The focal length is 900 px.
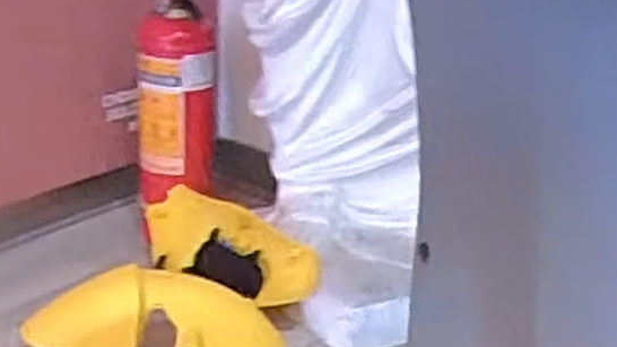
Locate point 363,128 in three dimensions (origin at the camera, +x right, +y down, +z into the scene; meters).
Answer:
(0.085, -0.070, 1.399)

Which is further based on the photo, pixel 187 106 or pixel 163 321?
pixel 187 106

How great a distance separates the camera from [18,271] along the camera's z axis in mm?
1503

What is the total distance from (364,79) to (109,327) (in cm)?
58.1

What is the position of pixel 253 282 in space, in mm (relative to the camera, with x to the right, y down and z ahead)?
(-85, 169, 1392)

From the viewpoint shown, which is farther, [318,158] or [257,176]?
[257,176]

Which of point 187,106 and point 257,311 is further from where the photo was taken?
point 187,106

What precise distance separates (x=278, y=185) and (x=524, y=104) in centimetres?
99.2

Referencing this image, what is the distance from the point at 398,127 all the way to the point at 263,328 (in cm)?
38.1

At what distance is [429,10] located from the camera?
48.4 centimetres

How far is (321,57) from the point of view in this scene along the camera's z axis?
1.39 metres

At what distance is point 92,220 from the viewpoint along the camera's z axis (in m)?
1.51

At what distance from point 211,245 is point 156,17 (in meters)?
0.37

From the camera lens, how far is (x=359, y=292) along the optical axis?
1.28 meters

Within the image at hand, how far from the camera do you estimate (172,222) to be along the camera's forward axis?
1.53 m

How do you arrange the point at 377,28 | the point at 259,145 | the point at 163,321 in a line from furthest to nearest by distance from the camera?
the point at 259,145 → the point at 377,28 → the point at 163,321

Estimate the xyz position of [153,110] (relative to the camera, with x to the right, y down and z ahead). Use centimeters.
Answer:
(-25.2, -10.3, 144.8)

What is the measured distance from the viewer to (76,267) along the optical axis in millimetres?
1531

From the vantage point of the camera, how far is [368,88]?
148.2 centimetres

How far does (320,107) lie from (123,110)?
386 millimetres

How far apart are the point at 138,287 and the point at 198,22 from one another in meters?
0.47

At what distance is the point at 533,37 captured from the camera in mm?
456

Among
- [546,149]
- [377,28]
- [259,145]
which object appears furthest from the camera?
[259,145]
